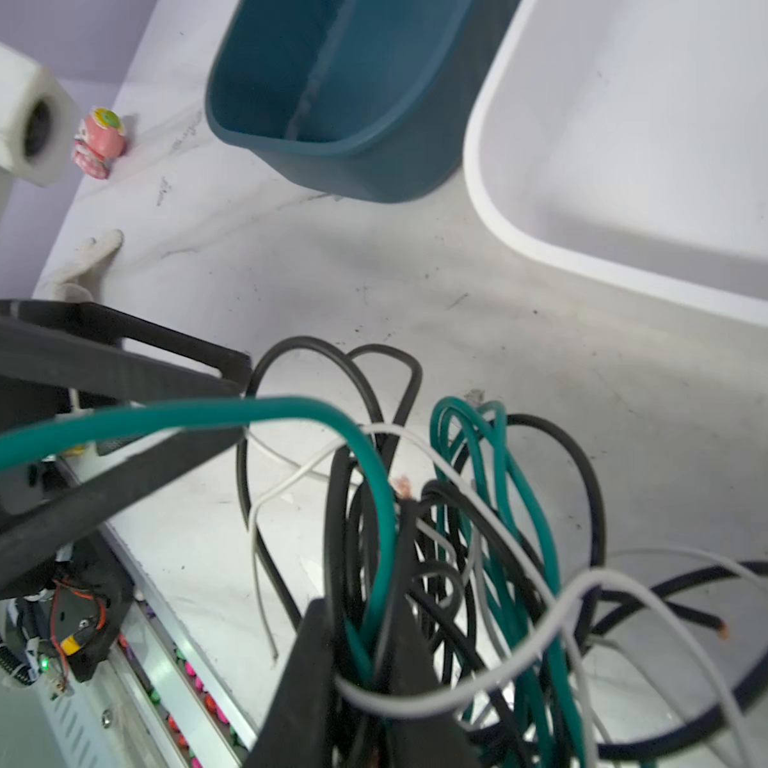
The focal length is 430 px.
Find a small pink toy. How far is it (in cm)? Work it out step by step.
Location: (103, 134)
Opposite edges: (82, 169), (116, 116)
Apparent size = √((116 − 82)² + (169 − 116)²) = 63 px
Physical size ≈ 6.1 cm
Distance = focal length × physical size ÷ apparent size = 430 × 6.1 ÷ 63 = 41.6 cm
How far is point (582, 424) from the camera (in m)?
0.175
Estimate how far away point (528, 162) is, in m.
0.183
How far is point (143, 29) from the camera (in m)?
0.522
